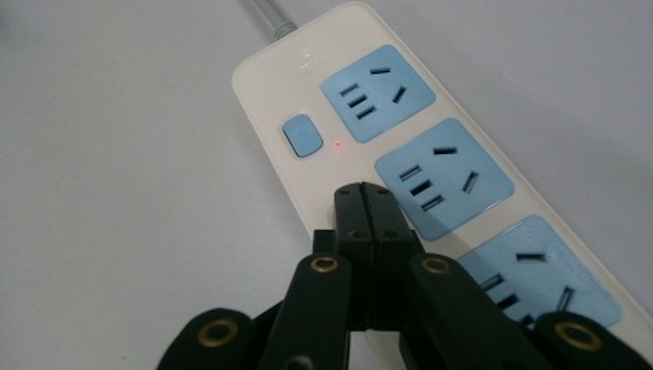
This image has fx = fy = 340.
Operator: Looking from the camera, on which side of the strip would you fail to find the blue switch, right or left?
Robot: right
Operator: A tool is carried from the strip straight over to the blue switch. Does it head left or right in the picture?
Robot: left
